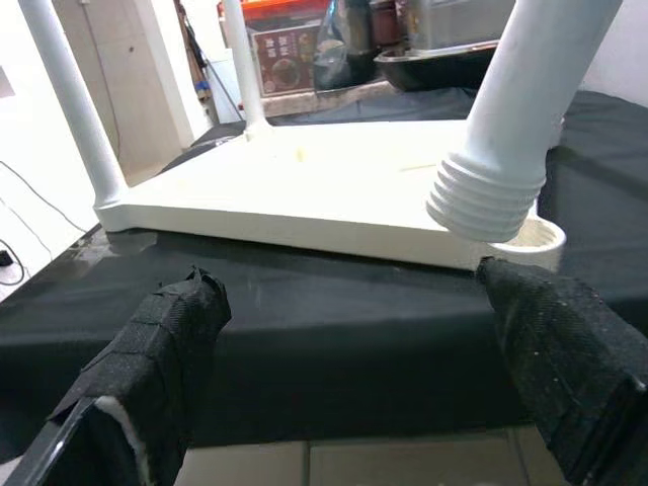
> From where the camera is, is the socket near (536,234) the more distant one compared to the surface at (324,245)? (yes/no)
no
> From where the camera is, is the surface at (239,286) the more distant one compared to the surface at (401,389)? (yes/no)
yes
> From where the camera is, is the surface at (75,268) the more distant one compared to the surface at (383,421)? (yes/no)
yes
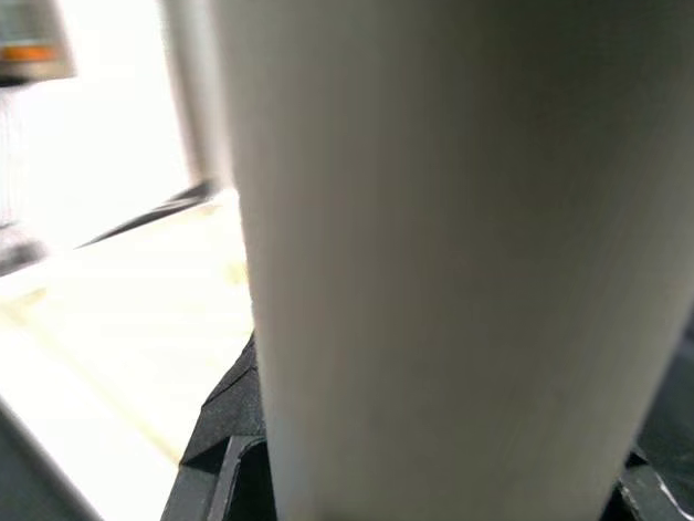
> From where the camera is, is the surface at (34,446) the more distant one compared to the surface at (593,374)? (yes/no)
yes
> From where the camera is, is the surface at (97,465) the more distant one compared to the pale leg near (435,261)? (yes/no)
yes
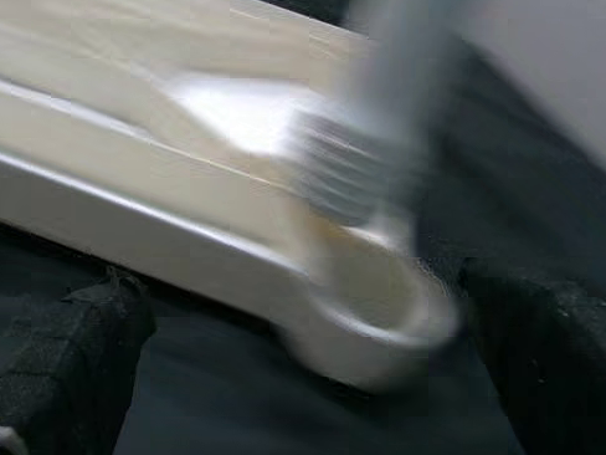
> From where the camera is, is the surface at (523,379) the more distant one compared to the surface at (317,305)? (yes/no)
no
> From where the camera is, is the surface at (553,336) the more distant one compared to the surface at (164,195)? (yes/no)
no
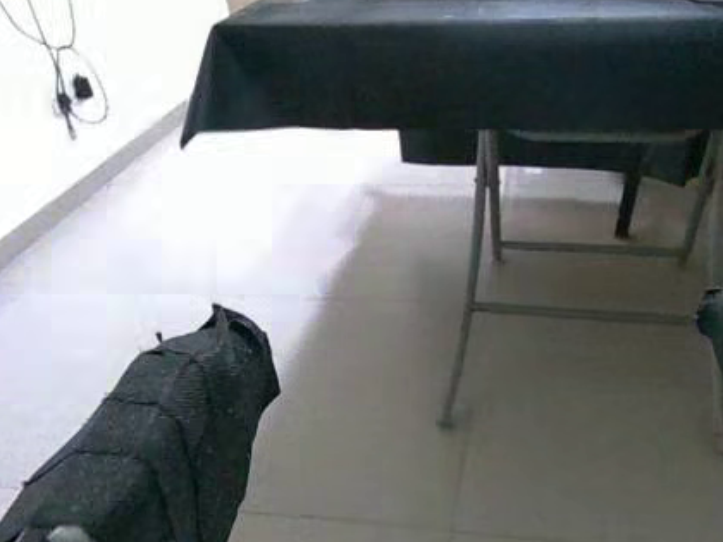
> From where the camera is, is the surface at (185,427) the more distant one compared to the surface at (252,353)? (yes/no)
no
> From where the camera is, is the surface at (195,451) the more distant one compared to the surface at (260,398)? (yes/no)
no
